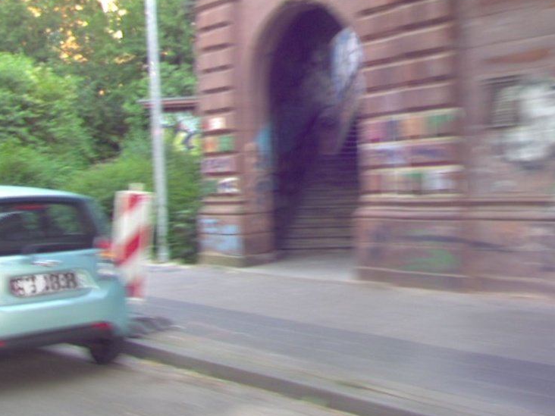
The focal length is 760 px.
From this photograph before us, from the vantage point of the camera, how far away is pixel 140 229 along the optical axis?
7585mm

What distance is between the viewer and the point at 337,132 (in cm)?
1845

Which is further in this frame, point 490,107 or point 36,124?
point 36,124

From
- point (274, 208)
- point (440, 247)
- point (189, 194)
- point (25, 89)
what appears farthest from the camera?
point (25, 89)

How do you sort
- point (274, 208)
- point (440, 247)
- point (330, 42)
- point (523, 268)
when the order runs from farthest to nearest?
point (330, 42)
point (274, 208)
point (440, 247)
point (523, 268)

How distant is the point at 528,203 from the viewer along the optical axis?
7515mm

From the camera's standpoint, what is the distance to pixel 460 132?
8.02 metres

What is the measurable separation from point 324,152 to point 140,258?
9.61 meters

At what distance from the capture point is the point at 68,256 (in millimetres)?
6126

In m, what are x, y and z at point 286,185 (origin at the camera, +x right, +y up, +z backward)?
(0.19, 0.39, -13.14)

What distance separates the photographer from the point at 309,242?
13.1 meters

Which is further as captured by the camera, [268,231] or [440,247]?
[268,231]

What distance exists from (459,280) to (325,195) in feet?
22.8

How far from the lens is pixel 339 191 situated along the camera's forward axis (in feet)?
48.3

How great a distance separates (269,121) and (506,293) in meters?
5.22

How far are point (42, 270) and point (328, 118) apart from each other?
11451mm

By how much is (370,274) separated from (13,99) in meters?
15.0

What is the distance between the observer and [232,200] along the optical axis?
11.5m

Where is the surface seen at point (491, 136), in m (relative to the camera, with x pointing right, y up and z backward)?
(2.30, 0.75, -7.87)

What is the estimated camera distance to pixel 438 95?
8.13 metres

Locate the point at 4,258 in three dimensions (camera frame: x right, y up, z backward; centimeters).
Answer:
(-202, -36, -608)

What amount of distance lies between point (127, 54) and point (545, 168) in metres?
20.4

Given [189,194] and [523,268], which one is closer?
[523,268]
